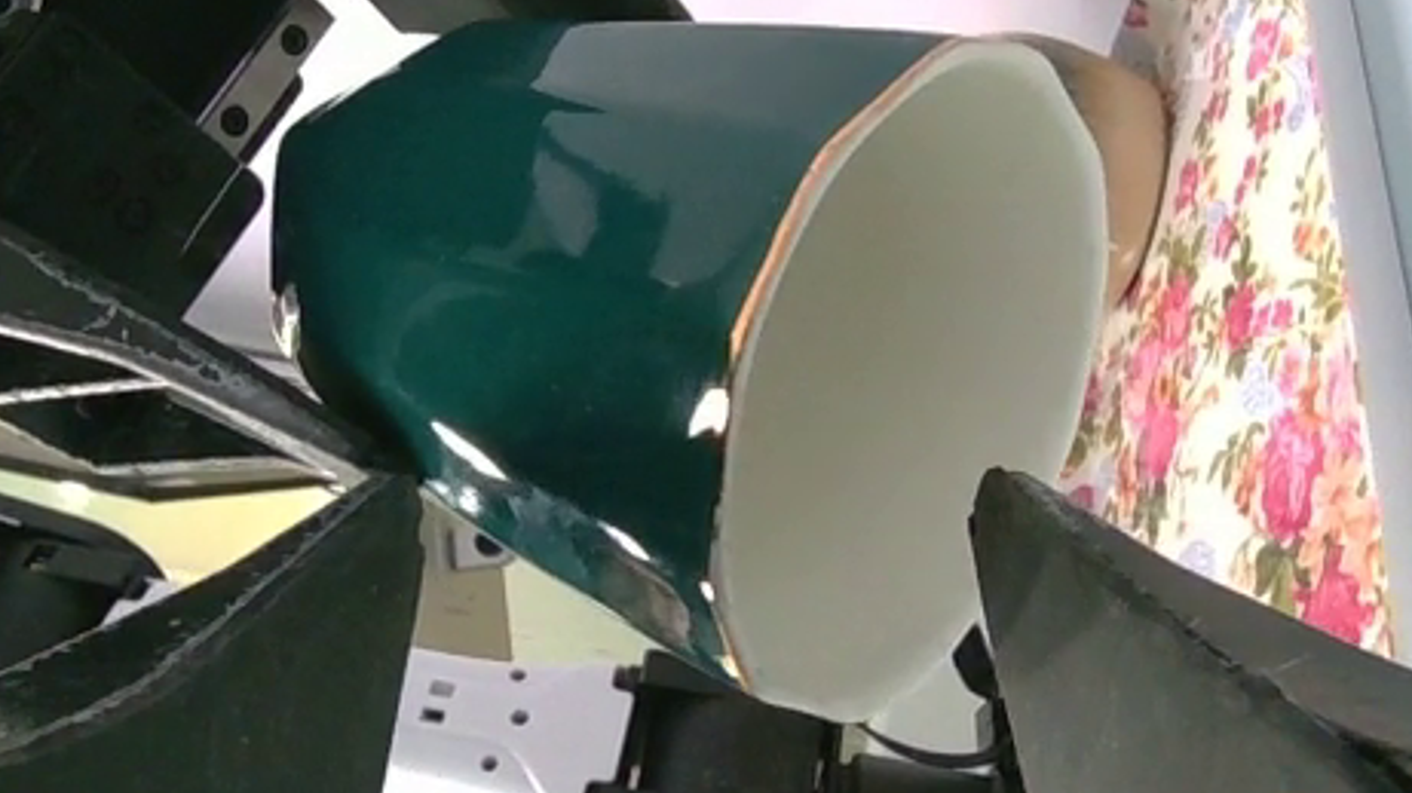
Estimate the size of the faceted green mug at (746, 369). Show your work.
Actual size: about 10.7 cm
Opposite edges: (295, 353), (1082, 382)
Apparent size = sqrt((1082 - 295)^2 + (382 - 353)^2) = 788 px
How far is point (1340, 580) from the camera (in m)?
0.235
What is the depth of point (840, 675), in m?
0.138
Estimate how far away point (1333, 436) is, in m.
0.246
